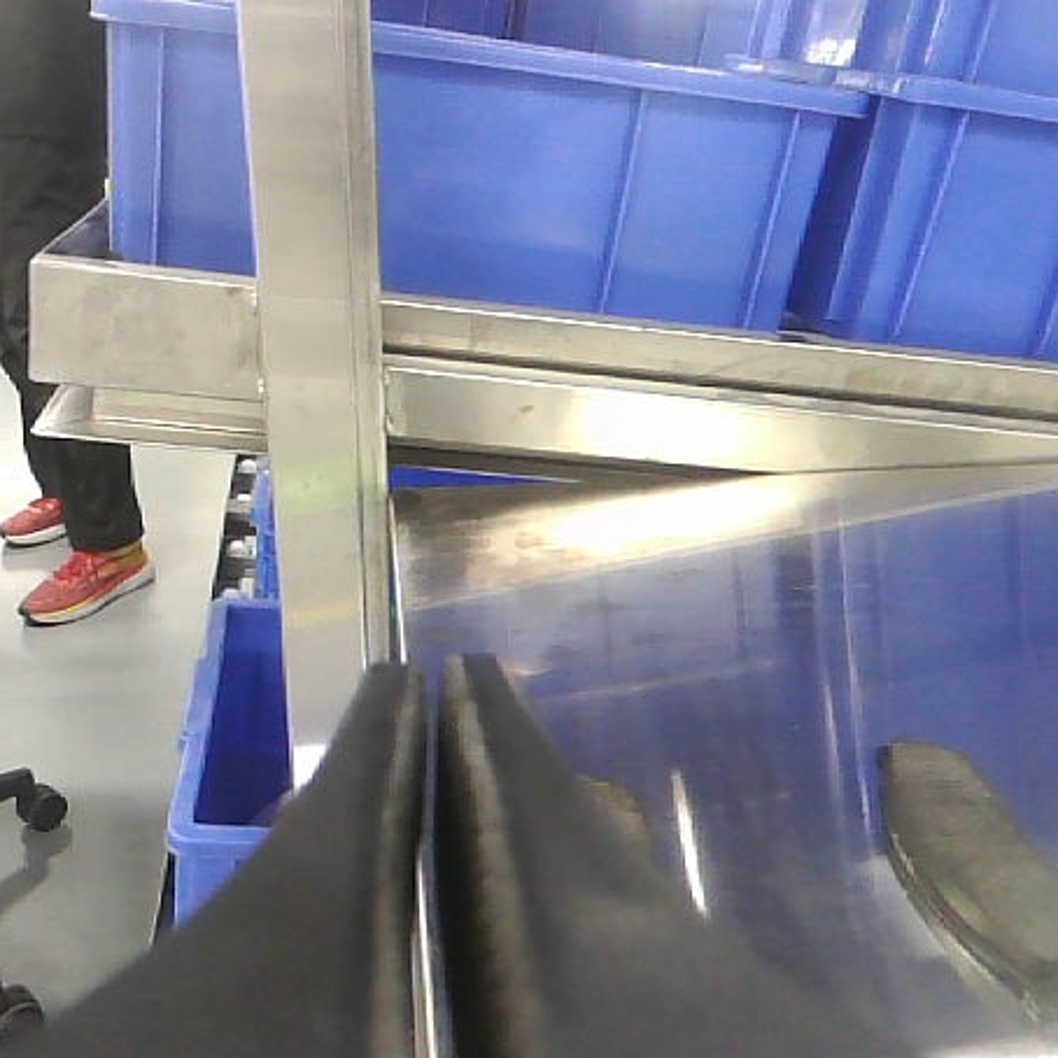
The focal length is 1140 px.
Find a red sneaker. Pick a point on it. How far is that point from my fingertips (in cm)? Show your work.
Where the fingertips would meet: at (440, 733), depth ~ 12.0 cm
Red sneaker: at (89, 581), depth ~ 207.5 cm
Ahead = object depth - fingertip depth = 207.5 - 12.0 = 195.5 cm
Right of the fingertips ~ -62.9 cm
Down from the fingertips ~ 21.4 cm
Straight-line distance = sqrt(ahead**2 + right**2 + down**2) = sqrt(195.5**2 + (-62.9)**2 + 21.4**2) = 206.5 cm
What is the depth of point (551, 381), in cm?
63.7
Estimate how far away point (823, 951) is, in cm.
31.9
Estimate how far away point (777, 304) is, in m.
0.769
